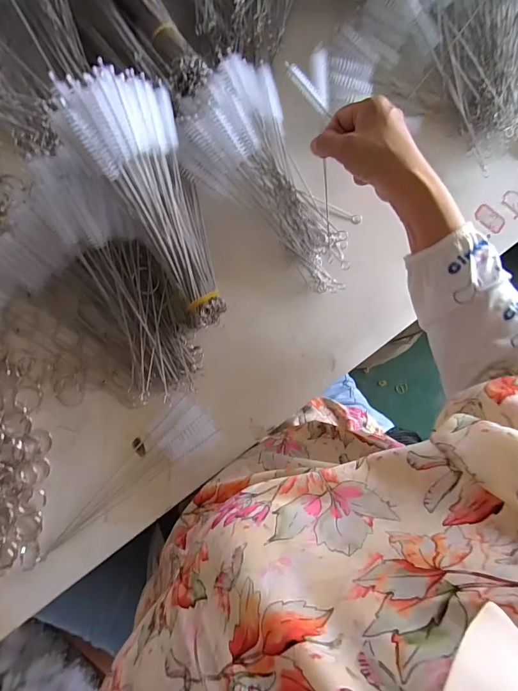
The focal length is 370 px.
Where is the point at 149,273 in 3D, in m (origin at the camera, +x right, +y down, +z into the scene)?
(-0.102, -0.067, 0.342)

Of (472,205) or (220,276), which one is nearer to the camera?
(220,276)

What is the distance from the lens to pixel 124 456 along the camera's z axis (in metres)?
0.36

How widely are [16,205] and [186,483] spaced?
29.8 centimetres

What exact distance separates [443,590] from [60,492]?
1.081 ft

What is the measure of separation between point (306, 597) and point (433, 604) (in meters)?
0.06

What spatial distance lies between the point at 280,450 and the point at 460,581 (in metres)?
0.21

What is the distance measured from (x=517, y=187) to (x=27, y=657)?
0.94 m

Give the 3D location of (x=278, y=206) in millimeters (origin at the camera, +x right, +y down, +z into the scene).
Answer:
(20, -141, 376)

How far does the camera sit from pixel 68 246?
0.32m

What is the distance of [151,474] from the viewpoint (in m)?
0.36

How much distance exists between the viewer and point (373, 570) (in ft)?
0.58

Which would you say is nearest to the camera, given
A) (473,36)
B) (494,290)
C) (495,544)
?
(495,544)

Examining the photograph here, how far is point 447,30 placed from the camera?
0.39m

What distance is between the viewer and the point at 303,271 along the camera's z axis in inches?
15.51

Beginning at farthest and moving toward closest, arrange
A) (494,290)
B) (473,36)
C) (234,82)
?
(473,36) > (234,82) > (494,290)

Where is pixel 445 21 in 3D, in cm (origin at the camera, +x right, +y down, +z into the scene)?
(19.7, -34.2, 38.9)

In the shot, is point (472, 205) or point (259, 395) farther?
point (472, 205)

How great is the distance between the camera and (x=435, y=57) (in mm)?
401

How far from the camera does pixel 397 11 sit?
0.39 meters

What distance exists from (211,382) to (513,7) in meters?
0.51

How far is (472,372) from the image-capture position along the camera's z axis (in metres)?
0.31

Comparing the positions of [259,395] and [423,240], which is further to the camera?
[259,395]
